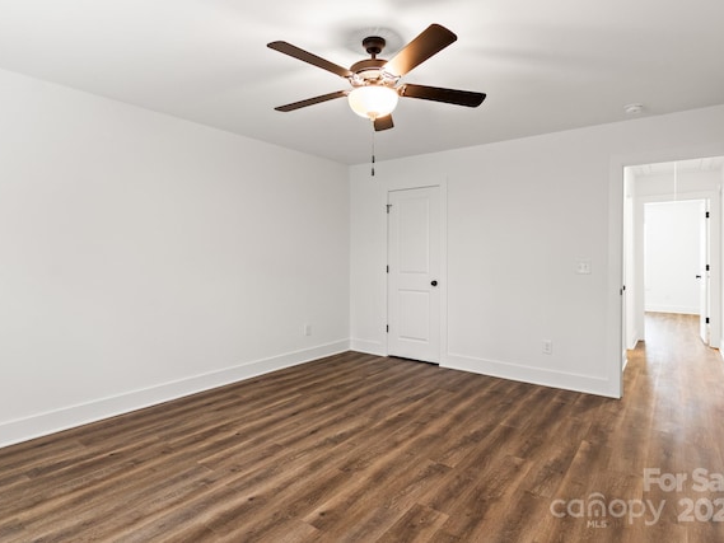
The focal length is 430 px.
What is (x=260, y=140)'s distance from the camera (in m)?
4.52

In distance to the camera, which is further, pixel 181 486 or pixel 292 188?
pixel 292 188

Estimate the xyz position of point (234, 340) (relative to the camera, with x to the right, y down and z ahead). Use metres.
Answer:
(-1.29, 0.70, 4.35)

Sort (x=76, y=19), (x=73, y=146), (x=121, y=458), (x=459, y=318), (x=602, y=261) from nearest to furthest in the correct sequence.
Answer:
(x=76, y=19), (x=121, y=458), (x=73, y=146), (x=602, y=261), (x=459, y=318)

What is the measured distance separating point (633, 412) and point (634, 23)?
9.39 ft

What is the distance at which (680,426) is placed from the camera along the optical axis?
3151 mm

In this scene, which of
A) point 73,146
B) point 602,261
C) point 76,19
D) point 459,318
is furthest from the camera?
point 459,318

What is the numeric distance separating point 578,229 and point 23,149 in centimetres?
454

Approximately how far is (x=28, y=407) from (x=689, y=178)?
326 inches

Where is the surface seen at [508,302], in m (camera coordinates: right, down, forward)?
(1.55, 0.32, 4.48)

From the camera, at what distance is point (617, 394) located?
3807mm

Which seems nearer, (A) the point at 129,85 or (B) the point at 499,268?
(A) the point at 129,85

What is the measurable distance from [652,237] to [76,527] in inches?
439

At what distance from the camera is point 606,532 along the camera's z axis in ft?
6.40

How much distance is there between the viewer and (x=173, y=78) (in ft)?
9.72

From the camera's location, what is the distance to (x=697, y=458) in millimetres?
2666

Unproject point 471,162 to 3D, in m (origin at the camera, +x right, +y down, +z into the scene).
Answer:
(1.21, -1.21, 4.70)

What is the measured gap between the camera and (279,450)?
2799mm

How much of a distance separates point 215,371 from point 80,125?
93.5 inches

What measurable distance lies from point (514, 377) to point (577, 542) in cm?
261

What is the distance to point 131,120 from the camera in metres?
3.51

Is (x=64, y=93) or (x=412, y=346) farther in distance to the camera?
(x=412, y=346)

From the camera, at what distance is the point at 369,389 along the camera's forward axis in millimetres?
4070
